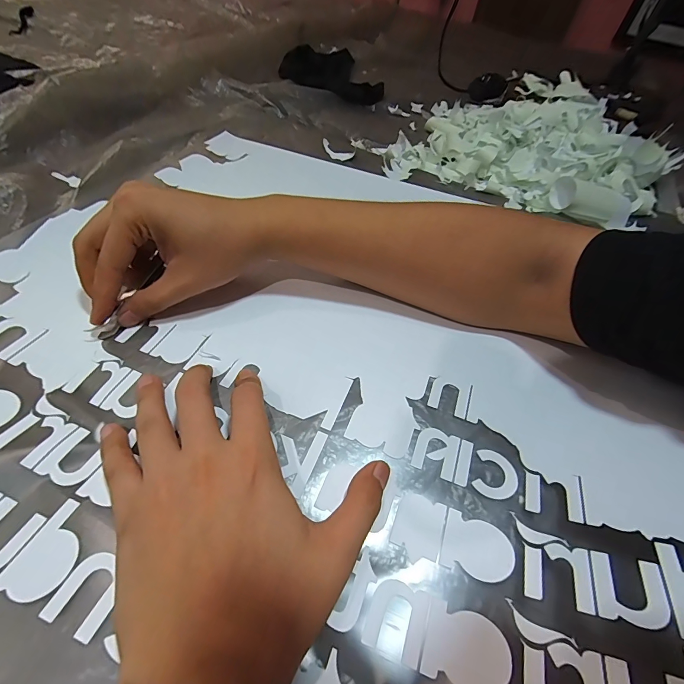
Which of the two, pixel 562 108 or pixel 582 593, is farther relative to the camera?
pixel 562 108

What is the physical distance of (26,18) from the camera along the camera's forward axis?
70.7 centimetres

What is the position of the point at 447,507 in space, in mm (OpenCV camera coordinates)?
(63, 99, 214)

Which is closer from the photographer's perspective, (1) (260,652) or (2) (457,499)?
(1) (260,652)

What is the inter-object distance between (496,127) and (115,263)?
500 millimetres

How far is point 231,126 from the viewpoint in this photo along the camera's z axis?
19.91 inches

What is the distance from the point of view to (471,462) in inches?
9.22

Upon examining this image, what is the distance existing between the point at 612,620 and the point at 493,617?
0.051m

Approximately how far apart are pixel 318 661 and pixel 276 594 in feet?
0.158

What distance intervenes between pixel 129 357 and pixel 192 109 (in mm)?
433

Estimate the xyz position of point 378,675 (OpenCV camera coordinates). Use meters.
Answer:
(0.017, 0.152, 0.163)

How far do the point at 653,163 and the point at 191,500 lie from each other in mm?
669

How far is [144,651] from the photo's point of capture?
13.0cm

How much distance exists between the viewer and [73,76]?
398 millimetres

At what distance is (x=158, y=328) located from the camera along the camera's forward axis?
27.5 centimetres

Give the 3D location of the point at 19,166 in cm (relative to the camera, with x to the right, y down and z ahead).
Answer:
(-32.5, -17.7, 36.0)

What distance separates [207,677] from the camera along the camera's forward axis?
0.124 metres

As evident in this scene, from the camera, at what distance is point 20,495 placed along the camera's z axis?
194 mm

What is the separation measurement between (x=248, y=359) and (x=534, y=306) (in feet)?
0.712

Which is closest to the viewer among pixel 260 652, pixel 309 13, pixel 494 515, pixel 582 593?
pixel 260 652

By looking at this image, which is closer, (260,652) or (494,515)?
(260,652)

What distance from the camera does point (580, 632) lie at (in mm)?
162

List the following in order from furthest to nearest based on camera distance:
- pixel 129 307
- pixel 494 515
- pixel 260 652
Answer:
pixel 129 307 → pixel 494 515 → pixel 260 652
